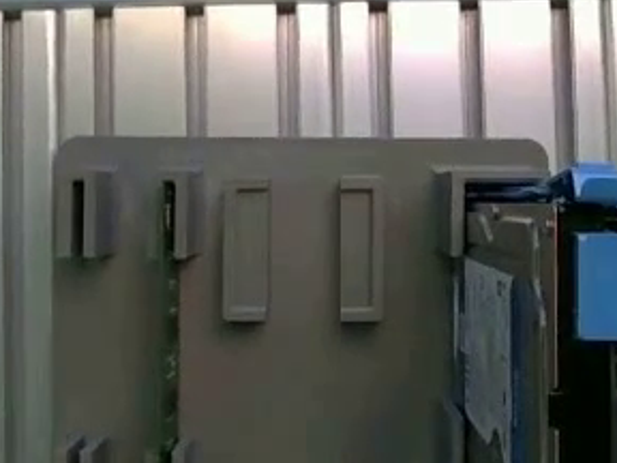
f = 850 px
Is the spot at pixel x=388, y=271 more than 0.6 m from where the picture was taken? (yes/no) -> No.
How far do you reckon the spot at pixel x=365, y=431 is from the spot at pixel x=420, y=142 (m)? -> Close to 0.122 m.
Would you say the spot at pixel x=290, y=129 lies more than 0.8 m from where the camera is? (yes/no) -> No.
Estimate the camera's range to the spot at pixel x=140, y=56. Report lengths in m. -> That's 0.363 m.
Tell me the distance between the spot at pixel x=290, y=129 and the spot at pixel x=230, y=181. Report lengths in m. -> Looks like 0.036 m.
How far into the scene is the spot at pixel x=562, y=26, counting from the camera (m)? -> About 0.361 m from the camera.
